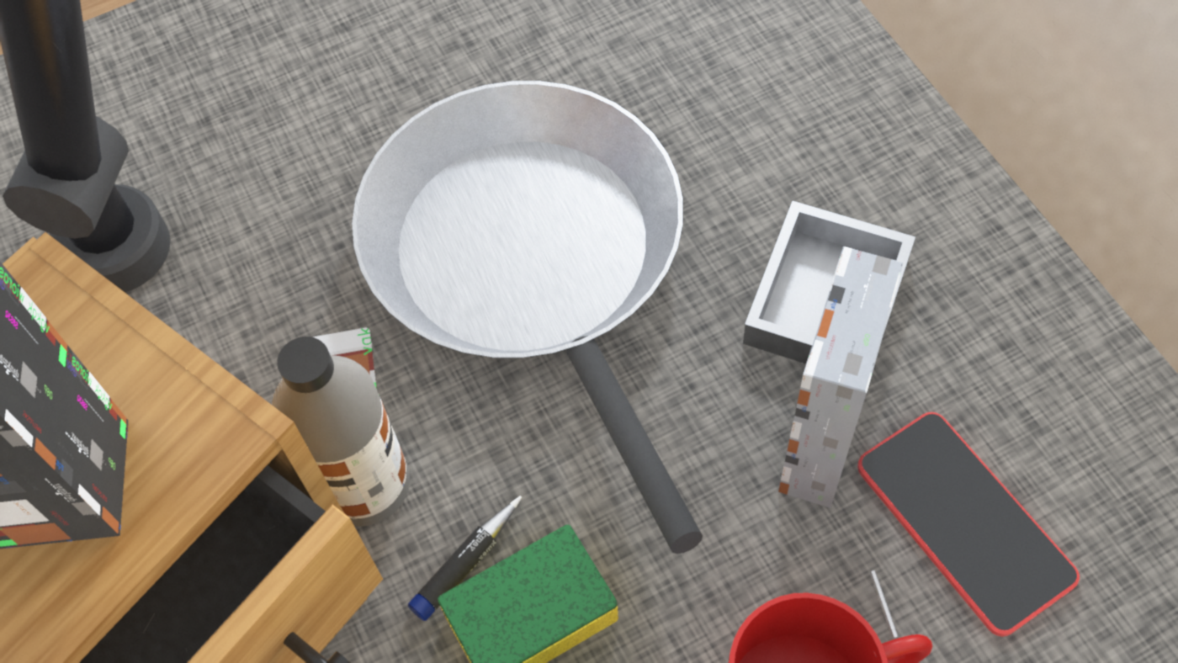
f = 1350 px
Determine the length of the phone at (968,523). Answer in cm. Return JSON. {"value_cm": 14.7}
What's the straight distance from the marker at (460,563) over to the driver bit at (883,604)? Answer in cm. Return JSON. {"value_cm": 27.5}
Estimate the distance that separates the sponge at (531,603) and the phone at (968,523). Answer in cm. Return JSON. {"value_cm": 29.2}
